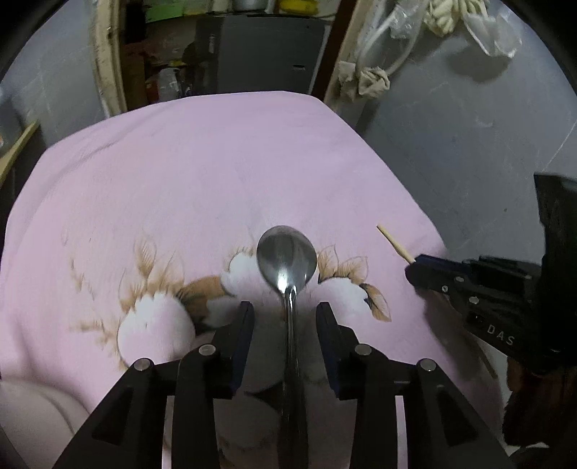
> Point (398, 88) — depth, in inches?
Roughly 19.7 inches.
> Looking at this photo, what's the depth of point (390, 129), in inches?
Roughly 24.1 inches.
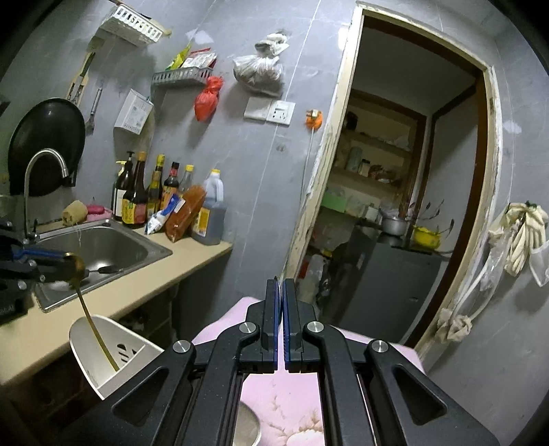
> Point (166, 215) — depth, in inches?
Roughly 25.2 inches.
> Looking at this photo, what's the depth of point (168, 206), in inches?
Roughly 26.4 inches.
